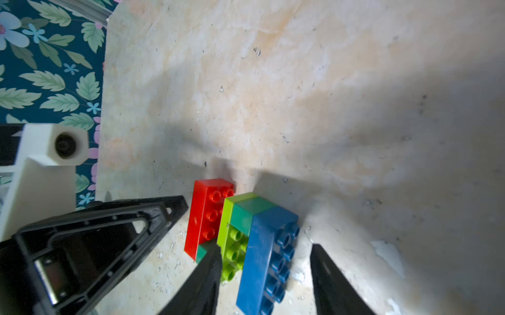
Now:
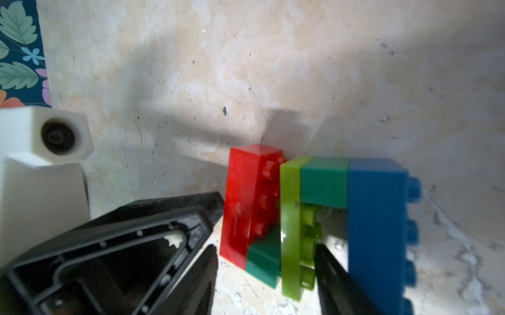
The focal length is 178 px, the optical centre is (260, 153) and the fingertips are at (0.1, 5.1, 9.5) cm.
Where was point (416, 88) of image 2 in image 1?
[299, 164]
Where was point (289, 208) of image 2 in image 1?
[223, 226]
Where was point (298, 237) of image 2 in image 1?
[224, 245]
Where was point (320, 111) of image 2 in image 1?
[255, 171]
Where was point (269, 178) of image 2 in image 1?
[214, 202]
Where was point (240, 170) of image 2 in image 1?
[198, 195]
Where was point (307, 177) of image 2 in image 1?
[235, 210]
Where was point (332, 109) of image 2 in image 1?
[261, 171]
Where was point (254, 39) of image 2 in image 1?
[223, 122]
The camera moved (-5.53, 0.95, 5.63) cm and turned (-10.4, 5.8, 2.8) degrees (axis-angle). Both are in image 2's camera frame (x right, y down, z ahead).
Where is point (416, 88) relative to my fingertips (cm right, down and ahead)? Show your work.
In image 1: (299, 164)
Lens distortion: small
Corrected for the turn = (299, 164) rotated by (10.4, -5.8, -2.8) degrees = (280, 130)
Shift in x = 280 − 416 = -136 px
Pixels from centre = 280 − 260 = 20 px
Depth = (focal length × move right − pixels from centre × move ahead) ÷ shift = (178 × (-5.53) − 20 × 5.63) ÷ (-136) = (-984.34 − 112.6) ÷ (-136) = -1096.94 ÷ (-136) = 8.1 cm
Right of the camera ≈ 7.1 cm
Down from the camera ≈ -2.8 cm
Offset = (right, down, depth) − fingertips = (7.1, -2.8, 8.1) − (0.1, 5.1, 9.5) = (7.0, -7.9, -1.4) cm
Between the fingers? no
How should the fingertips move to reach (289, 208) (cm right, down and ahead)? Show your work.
In image 1: (223, 226)
Lens distortion: small
Corrected for the turn = (223, 226) rotated by (10.4, -5.8, -2.8) degrees = (209, 194)
Shift in x = 209 − 289 = -80 px
Pixels from centre = 209 − 260 = -51 px
Depth = (focal length × move right − pixels from centre × move ahead) ÷ shift = (178 × (-5.53) − (-51) × 5.63) ÷ (-80) = (-984.34 − (-287.13)) ÷ (-80) = -697.21 ÷ (-80) = 8.7 cm
Right of the camera ≈ 1.4 cm
Down from the camera ≈ 2.5 cm
Offset = (right, down, depth) − fingertips = (1.4, 2.5, 8.7) − (0.1, 5.1, 9.5) = (1.3, -2.6, -0.8) cm
Between the fingers? no
